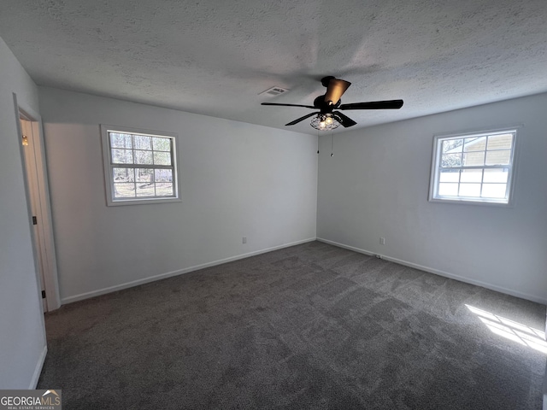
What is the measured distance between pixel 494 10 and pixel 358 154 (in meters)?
3.19

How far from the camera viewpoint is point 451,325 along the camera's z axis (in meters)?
2.30

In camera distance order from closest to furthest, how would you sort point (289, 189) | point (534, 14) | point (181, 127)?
point (534, 14) → point (181, 127) → point (289, 189)

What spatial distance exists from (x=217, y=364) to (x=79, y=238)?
2380 mm

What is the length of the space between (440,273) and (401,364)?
7.71ft

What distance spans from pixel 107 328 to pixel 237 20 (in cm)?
304

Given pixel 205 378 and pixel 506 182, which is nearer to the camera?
pixel 205 378

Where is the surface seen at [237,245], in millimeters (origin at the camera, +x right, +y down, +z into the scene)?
(-706, 789, 4184)

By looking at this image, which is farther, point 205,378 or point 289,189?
point 289,189

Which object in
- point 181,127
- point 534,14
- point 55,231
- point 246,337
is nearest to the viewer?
point 534,14

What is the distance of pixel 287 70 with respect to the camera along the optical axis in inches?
80.7

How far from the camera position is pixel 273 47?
1.69 meters

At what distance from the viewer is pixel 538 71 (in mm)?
2045

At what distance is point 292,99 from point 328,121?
73 cm

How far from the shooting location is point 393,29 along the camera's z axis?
1.48m

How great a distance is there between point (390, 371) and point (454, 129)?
3410 millimetres

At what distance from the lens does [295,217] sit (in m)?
5.08

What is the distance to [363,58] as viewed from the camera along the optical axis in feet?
6.07

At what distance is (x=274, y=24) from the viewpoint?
4.71 ft

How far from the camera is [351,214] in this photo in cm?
469

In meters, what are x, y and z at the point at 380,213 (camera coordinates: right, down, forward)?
(2.10, 0.18, 4.21)

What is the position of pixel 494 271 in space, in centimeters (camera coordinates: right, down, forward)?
(309, 93, 302)

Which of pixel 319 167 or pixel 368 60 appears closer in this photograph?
pixel 368 60
